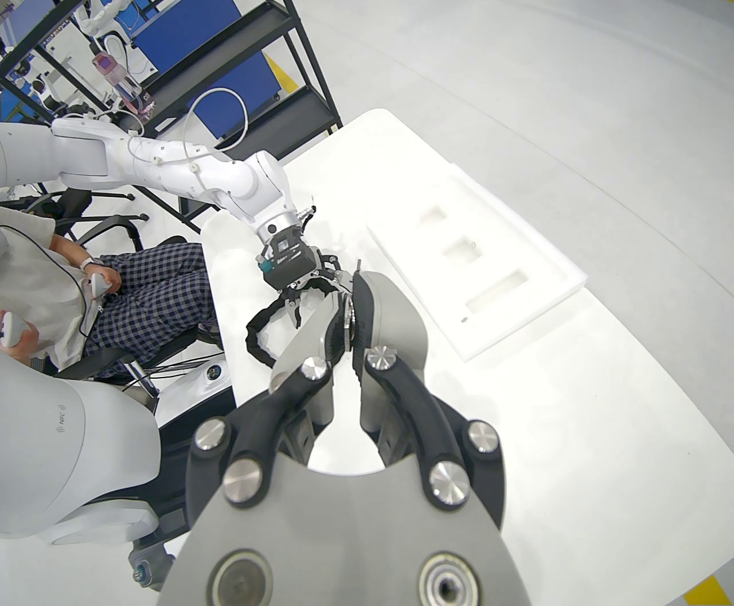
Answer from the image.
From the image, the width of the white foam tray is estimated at 208 mm.
